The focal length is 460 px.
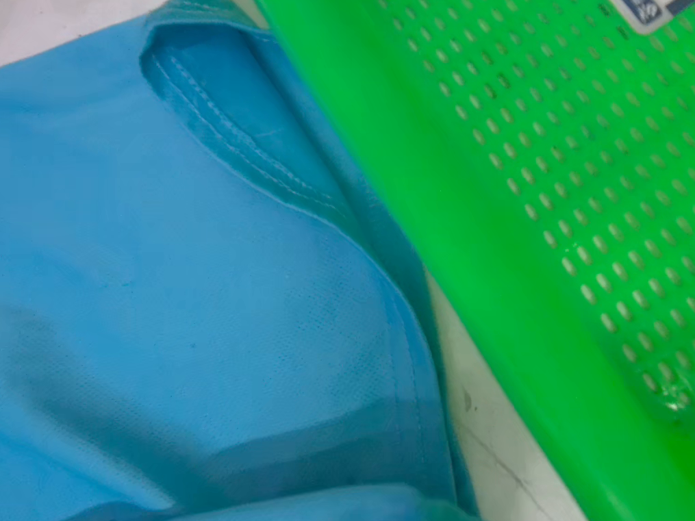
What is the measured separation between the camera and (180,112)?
0.21 metres

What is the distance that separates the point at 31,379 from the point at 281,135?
0.13 meters

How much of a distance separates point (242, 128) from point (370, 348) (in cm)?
10.0

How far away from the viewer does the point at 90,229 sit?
210mm

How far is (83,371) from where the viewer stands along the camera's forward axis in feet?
0.63

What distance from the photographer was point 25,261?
21.3 cm

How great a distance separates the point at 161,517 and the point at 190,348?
0.06 m

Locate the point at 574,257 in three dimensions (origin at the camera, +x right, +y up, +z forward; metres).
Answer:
(0.083, 0.001, 0.158)

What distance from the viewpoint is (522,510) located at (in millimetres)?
141

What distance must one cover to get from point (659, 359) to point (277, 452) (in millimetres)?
138

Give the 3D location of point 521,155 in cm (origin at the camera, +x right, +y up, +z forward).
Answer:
(6.7, 3.7, 17.3)

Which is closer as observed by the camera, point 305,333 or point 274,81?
point 305,333

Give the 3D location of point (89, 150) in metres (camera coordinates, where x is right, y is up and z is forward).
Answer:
(-0.107, 0.041, 0.222)

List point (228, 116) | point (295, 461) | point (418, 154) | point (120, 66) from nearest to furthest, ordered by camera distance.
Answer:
point (418, 154), point (295, 461), point (228, 116), point (120, 66)

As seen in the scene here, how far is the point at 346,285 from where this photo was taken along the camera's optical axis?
0.18 meters

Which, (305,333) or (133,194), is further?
(133,194)

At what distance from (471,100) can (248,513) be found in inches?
6.34

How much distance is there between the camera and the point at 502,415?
151 millimetres

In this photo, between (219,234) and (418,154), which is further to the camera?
(219,234)

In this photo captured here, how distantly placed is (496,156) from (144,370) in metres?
0.15

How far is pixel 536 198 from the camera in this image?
0.17m

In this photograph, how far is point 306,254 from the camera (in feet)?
0.60

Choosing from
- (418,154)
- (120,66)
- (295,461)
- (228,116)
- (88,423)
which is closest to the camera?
(418,154)
